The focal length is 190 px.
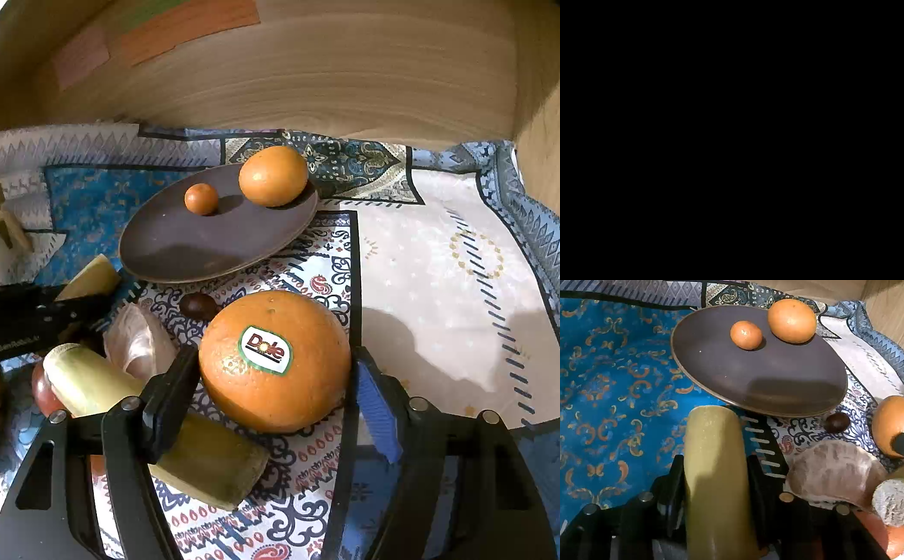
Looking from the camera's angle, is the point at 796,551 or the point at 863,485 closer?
the point at 796,551

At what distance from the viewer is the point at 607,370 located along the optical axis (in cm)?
15.0

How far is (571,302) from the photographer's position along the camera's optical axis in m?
0.10

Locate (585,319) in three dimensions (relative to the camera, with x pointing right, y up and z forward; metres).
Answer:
(-0.136, 0.095, 0.122)

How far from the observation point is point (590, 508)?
5.8cm

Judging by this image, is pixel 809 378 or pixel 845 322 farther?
pixel 845 322

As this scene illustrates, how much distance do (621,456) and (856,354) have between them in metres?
0.35

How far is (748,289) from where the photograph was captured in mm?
263

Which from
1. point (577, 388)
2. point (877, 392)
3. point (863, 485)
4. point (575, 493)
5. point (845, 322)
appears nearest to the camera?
point (575, 493)

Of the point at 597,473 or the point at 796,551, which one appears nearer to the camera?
the point at 796,551

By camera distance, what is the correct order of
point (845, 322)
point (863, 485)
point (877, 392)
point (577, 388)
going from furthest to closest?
point (845, 322), point (877, 392), point (577, 388), point (863, 485)

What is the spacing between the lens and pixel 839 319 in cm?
32.5

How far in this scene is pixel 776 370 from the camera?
0.618ft

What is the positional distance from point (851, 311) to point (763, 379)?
0.34m

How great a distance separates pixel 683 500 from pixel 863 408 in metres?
0.21

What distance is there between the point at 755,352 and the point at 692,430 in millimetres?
128

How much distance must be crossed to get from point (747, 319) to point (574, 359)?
0.722 ft

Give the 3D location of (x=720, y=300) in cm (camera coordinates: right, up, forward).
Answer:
(-1.4, 18.0, 25.0)

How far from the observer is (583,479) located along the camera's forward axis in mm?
99

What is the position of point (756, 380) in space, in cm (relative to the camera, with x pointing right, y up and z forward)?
(2.3, 3.7, 17.5)

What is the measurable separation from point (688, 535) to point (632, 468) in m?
0.06

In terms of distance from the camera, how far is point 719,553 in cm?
6.7

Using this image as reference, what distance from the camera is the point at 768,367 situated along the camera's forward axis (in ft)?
0.62
